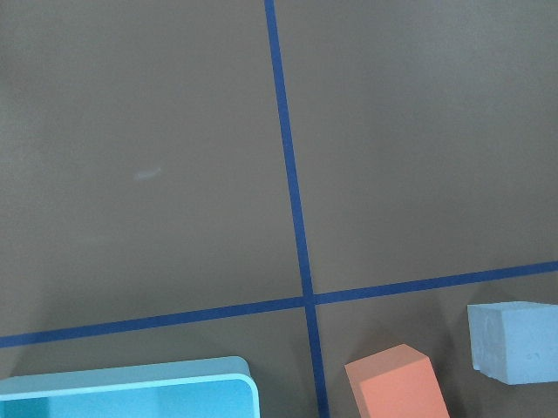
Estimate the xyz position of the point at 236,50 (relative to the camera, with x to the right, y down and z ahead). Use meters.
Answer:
(-0.044, -0.168, 0.422)

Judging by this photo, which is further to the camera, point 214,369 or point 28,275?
point 28,275

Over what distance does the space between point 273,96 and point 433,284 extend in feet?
0.823

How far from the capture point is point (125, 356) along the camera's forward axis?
1.241 feet

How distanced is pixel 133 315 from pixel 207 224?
0.363 feet

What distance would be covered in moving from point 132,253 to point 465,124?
14.35 inches

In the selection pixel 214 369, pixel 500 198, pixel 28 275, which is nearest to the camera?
pixel 214 369

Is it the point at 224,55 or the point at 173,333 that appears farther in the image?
the point at 224,55

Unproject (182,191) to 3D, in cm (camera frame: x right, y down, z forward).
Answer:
(-9.5, -1.9, 40.1)

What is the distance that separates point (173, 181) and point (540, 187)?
1.246 ft

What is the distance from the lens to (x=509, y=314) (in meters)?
0.340

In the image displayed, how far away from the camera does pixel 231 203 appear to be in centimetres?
40.2

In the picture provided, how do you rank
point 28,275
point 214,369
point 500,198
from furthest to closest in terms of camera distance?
point 500,198 > point 28,275 > point 214,369

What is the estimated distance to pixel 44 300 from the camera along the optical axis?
38.0cm

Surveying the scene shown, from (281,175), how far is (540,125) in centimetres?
28.5

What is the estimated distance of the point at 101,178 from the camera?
15.65 inches

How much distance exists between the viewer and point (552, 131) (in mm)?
432

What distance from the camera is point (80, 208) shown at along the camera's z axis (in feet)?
1.289

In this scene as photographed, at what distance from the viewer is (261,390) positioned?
382mm

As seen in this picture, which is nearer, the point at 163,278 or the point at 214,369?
the point at 214,369

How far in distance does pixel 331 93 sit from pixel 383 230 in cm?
15.1

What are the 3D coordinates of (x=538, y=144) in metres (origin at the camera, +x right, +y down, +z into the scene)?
(0.276, -0.070, 0.429)

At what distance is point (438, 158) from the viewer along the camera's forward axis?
16.56 inches
